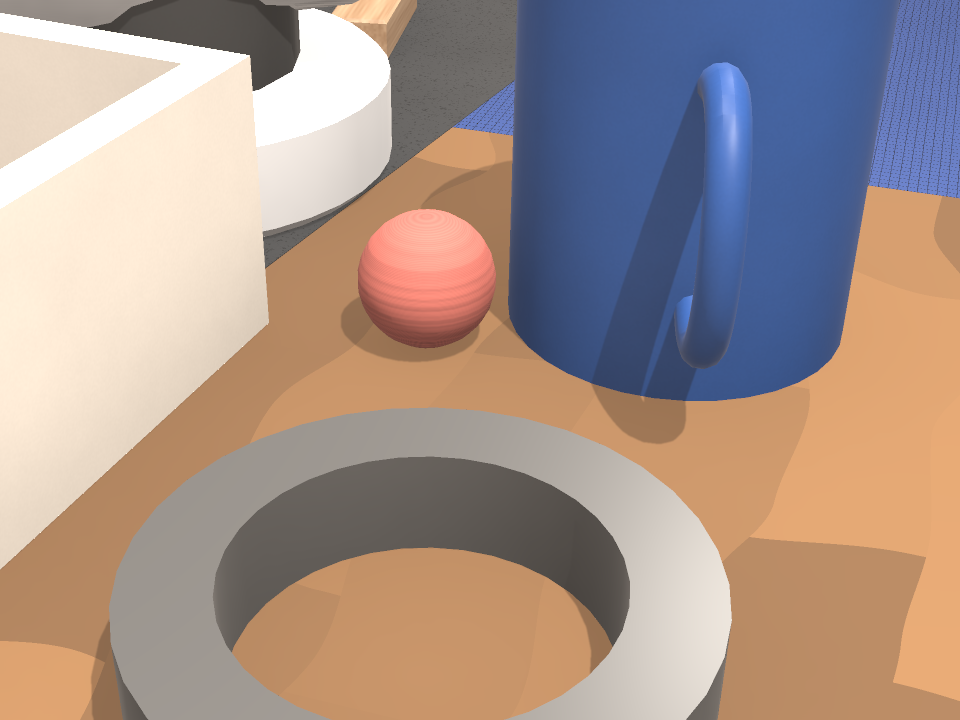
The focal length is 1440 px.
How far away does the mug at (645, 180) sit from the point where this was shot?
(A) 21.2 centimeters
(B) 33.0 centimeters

B

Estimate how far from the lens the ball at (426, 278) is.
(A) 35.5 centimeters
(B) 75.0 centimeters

A

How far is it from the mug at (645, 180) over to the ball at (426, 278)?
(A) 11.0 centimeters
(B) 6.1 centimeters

B

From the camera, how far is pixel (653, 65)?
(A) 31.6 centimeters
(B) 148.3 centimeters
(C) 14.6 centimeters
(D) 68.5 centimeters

A

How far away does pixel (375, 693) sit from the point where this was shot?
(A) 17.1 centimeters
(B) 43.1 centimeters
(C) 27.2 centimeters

C

